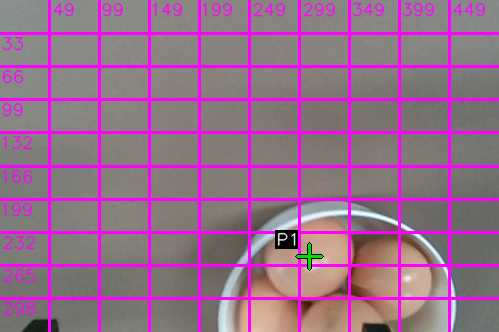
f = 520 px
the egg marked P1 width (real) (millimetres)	46
